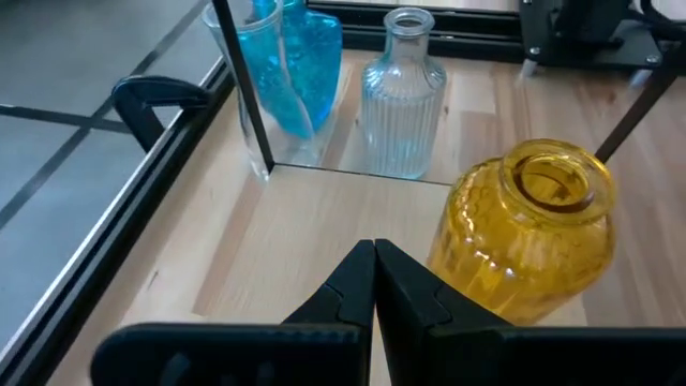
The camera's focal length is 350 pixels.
In this image, the depth of the blue vase at (294, 64) is roughly 0.261 meters.
The yellow vase at (531, 236) lies at roughly 0.122 meters from the camera.
The estimated depth of pixel (456, 76) from the camera is 0.376 meters.
Pixel (247, 122) appears at a camera distance of 0.247 meters.
The camera's distance to pixel (347, 17) comes out to 0.434 meters.
The estimated depth of pixel (596, 226) from the camera is 0.116 meters.
